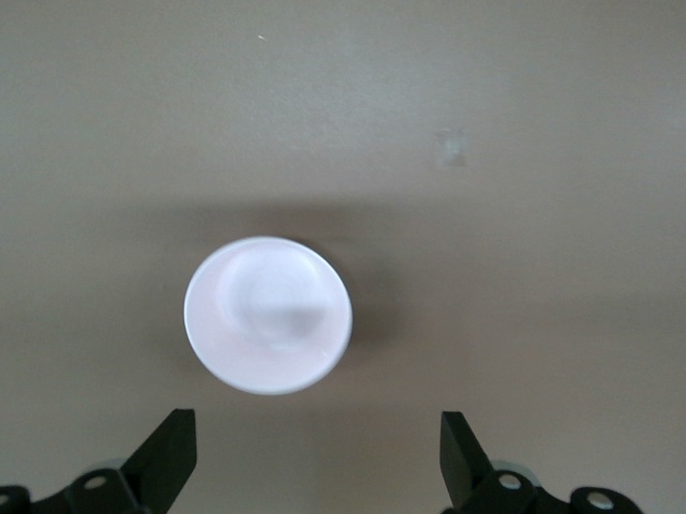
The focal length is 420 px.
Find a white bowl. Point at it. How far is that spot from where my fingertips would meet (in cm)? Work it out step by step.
Where the fingertips would meet: at (320, 418), depth: about 16.4 cm
White bowl: at (268, 311), depth: about 33.8 cm
Ahead = object depth - fingertip depth = 33.8 - 16.4 = 17.4 cm
Right of the fingertips: about -5.3 cm
Down from the fingertips: about -2.2 cm
Total distance = sqrt(ahead^2 + right^2 + down^2) = sqrt(17.4^2 + (-5.3)^2 + (-2.2)^2) = 18.3 cm
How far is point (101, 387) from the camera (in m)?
0.351
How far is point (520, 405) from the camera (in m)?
0.373
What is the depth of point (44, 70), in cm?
28.5
